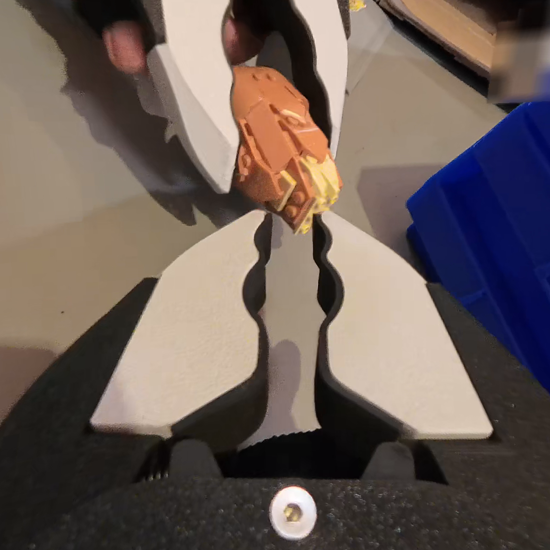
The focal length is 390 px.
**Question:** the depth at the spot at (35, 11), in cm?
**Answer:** It's 20.3 centimetres away.

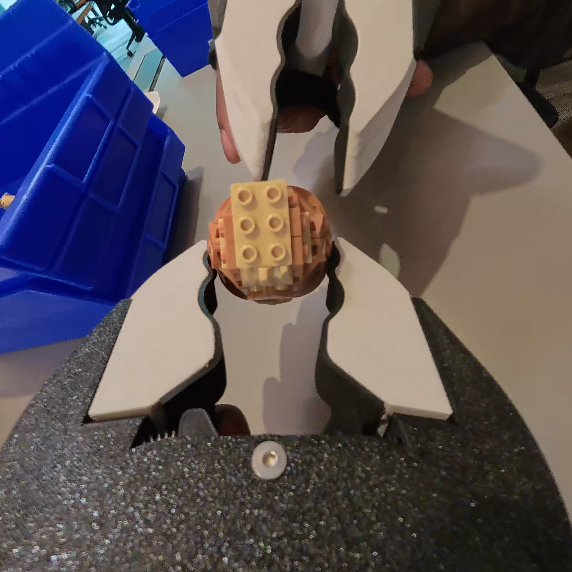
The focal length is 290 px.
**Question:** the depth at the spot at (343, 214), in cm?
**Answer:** It's 22.3 centimetres away.

